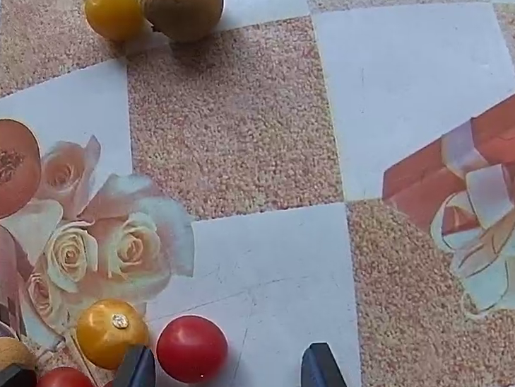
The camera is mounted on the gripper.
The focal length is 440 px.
Q: If this image were shown on a transparent display and viewed from its front, is the red tomato at [191, 350] to the left or right of the yellow tomato at [109, 327]?
A: right
Q: If you reflected this image in a mirror held along its bottom edge, would the reflection show the red tomato at [191, 350] to the left or right of the yellow tomato at [109, 327]?
A: right
